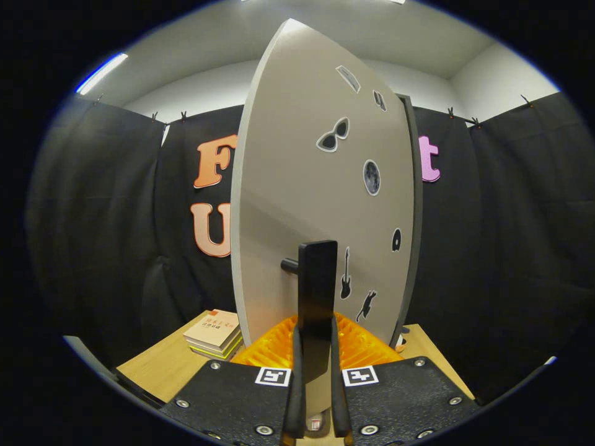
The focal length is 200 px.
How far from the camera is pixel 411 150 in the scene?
1.123 ft

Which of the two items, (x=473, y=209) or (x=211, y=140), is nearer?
(x=473, y=209)

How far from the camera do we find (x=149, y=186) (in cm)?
94.9

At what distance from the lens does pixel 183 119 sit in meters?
1.006

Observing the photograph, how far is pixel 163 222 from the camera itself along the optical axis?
96.8 cm

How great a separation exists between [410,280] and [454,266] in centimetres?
66.4

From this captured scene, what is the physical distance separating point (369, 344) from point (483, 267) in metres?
1.083

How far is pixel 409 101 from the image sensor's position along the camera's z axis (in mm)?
335

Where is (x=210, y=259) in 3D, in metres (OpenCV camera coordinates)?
(-0.436, 0.204, 0.930)

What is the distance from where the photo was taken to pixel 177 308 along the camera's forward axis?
3.036ft

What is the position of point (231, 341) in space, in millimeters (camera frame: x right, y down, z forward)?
(-251, 481, 584)

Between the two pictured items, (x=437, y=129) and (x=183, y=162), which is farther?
(x=183, y=162)

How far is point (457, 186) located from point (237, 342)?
1247 mm

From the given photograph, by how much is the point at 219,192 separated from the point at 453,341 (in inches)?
62.17

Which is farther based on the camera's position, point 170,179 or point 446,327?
point 170,179

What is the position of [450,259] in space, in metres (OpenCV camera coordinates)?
(0.717, 0.191, 0.743)

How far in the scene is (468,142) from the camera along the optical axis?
722 mm

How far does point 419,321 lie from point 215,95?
196.1cm

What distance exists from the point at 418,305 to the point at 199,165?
1.364 metres

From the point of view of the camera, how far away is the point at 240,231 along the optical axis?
12.0 cm

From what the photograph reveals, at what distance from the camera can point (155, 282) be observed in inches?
35.19
